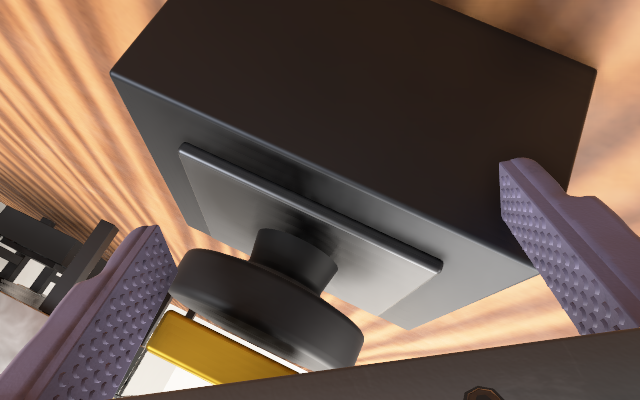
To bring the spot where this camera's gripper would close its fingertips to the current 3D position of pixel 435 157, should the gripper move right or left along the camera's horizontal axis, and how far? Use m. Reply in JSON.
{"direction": "right", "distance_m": 0.037}

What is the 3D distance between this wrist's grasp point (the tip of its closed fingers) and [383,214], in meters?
0.021

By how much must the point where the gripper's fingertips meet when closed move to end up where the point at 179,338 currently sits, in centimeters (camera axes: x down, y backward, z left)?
(3.6, 1.1, 4.5)

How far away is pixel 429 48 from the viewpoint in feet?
0.572

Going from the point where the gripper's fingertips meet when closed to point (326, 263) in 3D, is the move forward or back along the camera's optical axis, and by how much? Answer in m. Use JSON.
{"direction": "forward", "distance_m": 0.054}

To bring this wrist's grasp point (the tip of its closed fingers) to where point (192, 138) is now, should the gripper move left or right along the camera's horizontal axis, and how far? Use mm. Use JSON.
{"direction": "left", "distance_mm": 51}

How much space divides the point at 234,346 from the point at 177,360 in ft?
0.056

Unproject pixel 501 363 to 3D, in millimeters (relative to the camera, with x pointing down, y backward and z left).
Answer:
(21, -60, -23)

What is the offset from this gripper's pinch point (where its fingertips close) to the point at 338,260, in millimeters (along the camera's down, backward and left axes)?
(20, -53, -6)

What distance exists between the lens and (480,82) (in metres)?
0.171

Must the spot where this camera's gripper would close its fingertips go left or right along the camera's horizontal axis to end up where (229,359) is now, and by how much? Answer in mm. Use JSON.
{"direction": "left", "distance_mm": 30}

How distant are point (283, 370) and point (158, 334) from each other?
40mm

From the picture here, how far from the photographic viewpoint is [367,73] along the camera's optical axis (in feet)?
0.549

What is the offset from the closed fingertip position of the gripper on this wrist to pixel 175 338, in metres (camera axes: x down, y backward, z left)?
(0.036, 0.012, 0.047)

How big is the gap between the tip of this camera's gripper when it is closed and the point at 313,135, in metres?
0.029

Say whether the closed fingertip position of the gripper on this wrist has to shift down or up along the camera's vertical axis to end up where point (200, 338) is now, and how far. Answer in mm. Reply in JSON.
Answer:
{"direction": "down", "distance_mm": 36}

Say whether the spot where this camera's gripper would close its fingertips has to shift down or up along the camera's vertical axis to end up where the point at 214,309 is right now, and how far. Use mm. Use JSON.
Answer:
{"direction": "down", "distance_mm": 34}

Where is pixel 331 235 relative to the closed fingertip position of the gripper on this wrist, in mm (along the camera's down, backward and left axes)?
(7, -29, -2)

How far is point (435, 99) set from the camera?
0.166 meters
